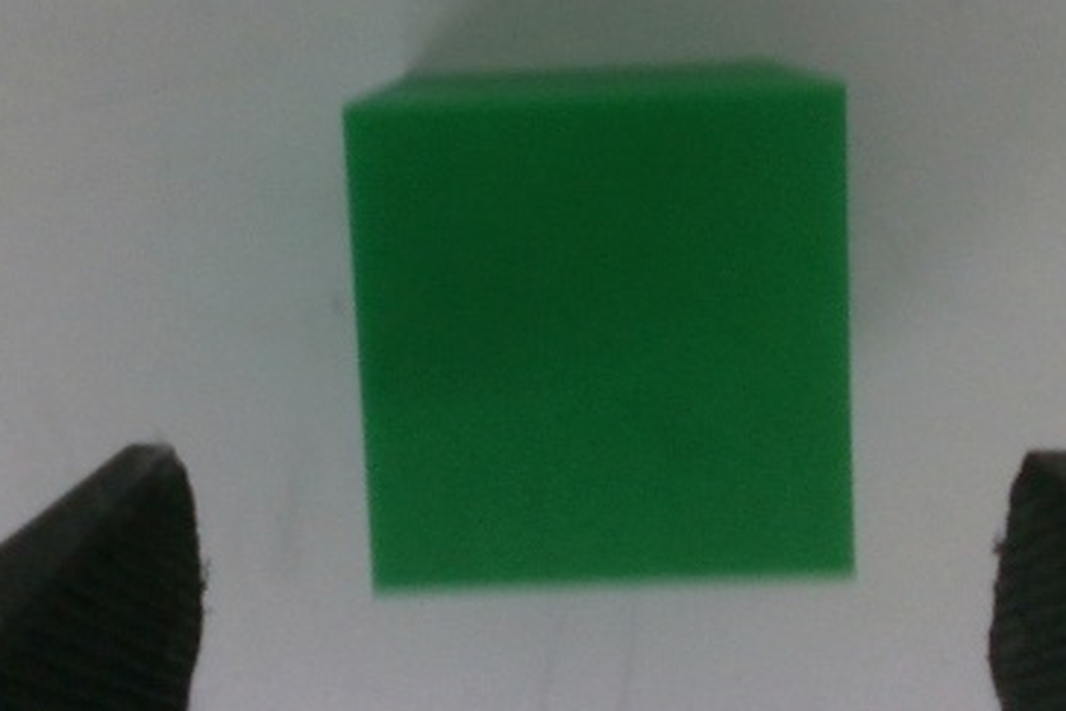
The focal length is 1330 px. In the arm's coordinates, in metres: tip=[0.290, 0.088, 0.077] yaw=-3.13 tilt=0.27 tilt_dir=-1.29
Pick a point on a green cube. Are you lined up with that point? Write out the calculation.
Green cube: pixel (597, 336)
Spot straight below the gripper: (603, 472)
Error right in the picture ≈ -0.001 m
Error up in the picture ≈ 0.014 m
Picture right, in the arm's axes = (cos(yaw), sin(yaw)) = (cos(-3.13), sin(-3.13)) = (-1.000, -0.012)
Picture up, in the arm's axes = (-sin(yaw), cos(yaw)) = (0.012, -1.000)
Move = error right * picture right + error up * picture up = -0.001 * (-1.000, -0.012) + 0.014 * (0.012, -1.000) = (0.001, -0.014) m
Goal = tip + move = (0.290, 0.088) + (0.001, -0.014) = (0.291, 0.074) m
Distance to move = sqrt(0.001^2 + (-0.014)^2) = 0.014 m
Lined up (within 0.02 m)? 0.014 < 0.02, so yes
